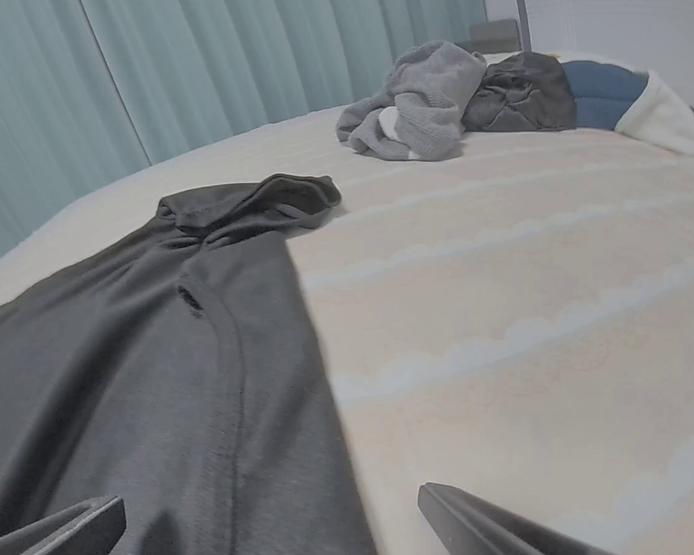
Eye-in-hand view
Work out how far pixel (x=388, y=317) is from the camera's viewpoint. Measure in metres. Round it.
approximately 0.15 m
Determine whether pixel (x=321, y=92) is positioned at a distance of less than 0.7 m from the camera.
nope
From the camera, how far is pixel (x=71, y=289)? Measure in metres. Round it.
approximately 0.23 m
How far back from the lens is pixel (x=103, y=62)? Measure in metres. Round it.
approximately 1.08 m
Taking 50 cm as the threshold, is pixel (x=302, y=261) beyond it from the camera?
nope
